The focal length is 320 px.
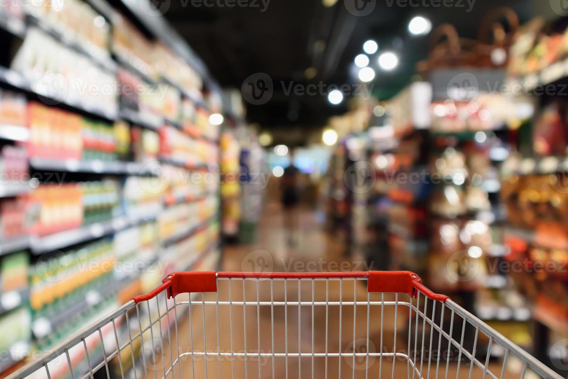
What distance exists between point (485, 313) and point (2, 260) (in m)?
3.26

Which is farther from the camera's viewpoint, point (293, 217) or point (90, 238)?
point (293, 217)

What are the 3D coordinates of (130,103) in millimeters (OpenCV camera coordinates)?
(-1190, -668, 2523)

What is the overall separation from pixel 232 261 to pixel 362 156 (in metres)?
2.76

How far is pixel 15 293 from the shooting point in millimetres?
1468

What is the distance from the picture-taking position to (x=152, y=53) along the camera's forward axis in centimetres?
308

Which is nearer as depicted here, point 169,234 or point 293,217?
point 169,234

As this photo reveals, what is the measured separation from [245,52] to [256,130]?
21.5 feet

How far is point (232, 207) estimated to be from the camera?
6328mm

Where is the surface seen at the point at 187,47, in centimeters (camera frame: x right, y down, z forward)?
(-110, -163, 374)

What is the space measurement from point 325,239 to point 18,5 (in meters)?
6.59

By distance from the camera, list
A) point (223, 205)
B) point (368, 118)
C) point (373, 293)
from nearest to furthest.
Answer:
1. point (373, 293)
2. point (368, 118)
3. point (223, 205)

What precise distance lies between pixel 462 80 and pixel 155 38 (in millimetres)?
2796

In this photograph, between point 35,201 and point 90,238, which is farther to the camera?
point 90,238

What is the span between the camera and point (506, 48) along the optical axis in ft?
9.20

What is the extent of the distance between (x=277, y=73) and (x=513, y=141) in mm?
5161

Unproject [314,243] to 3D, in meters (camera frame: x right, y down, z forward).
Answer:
(0.65, 1.15, 6.95)

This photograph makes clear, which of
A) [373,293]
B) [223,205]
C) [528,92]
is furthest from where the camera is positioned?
[223,205]

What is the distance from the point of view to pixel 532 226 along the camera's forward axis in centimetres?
247

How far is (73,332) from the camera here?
5.89 feet

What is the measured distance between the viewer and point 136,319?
2.60m

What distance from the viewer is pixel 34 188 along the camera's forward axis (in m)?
1.63

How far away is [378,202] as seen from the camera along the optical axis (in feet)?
14.3
